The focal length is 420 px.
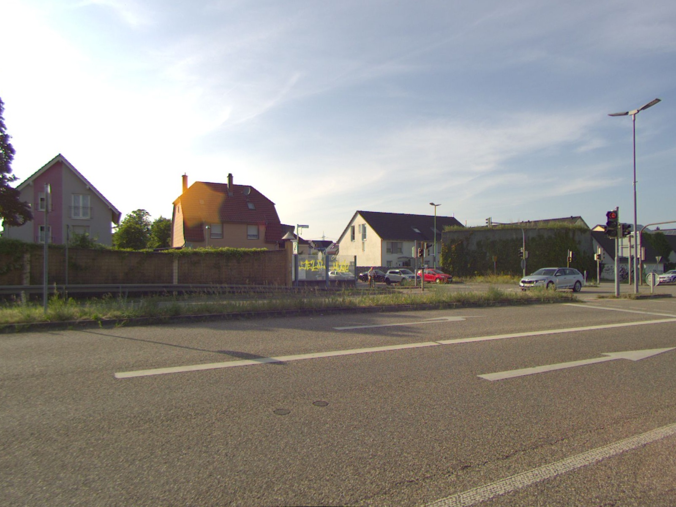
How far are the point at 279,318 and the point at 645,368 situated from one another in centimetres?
660

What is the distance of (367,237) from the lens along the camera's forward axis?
209 ft

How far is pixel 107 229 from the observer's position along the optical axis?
37121 millimetres

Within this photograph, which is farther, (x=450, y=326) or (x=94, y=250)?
(x=94, y=250)

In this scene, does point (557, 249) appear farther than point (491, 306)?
Yes

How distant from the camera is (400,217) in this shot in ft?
224

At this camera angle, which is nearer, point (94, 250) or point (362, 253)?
point (94, 250)

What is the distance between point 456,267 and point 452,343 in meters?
50.0

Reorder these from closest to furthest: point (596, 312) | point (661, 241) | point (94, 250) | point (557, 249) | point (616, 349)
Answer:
point (616, 349) → point (596, 312) → point (94, 250) → point (557, 249) → point (661, 241)

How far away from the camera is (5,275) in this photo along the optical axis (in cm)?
1671

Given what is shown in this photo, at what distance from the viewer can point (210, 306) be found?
9631 millimetres

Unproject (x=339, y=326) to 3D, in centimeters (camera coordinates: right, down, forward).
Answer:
(3, 141, 842)

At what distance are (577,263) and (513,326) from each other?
51.7m

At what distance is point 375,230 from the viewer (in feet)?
202

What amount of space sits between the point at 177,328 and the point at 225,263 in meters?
13.9

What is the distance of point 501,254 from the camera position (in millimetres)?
53649

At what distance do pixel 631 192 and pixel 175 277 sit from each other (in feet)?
71.6

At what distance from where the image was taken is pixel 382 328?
841 centimetres

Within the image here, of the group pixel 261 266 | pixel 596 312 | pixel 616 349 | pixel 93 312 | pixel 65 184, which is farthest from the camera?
pixel 65 184

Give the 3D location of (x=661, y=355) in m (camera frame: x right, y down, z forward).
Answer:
(5.14, 1.56, 6.85)

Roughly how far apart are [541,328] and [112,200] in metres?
37.8

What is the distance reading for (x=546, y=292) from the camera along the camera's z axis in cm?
1594

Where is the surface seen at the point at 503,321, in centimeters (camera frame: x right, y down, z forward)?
(381, 151, 977)
